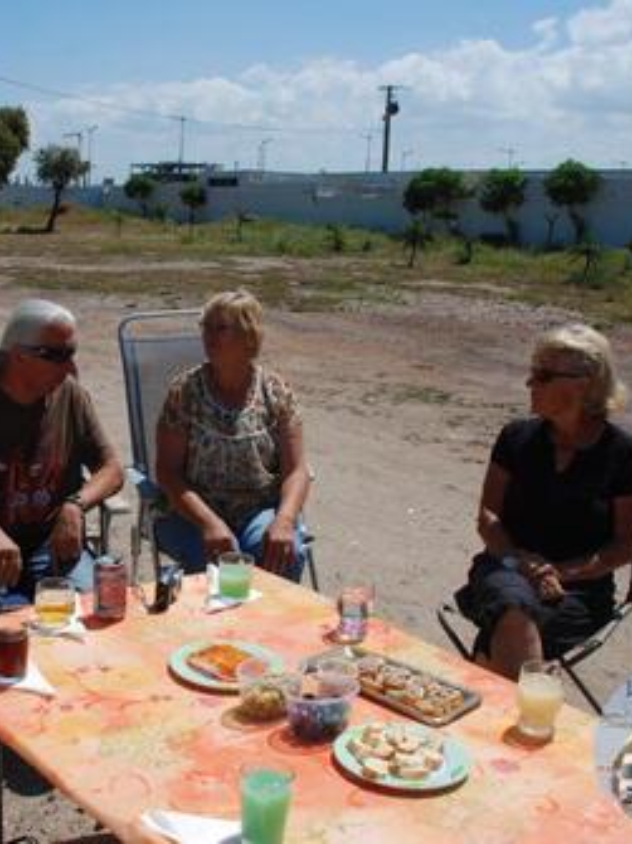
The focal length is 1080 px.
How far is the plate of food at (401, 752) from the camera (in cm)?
208.6
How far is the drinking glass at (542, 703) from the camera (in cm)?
223.0
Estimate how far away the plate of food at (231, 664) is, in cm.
253.7
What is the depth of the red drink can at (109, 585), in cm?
286.1
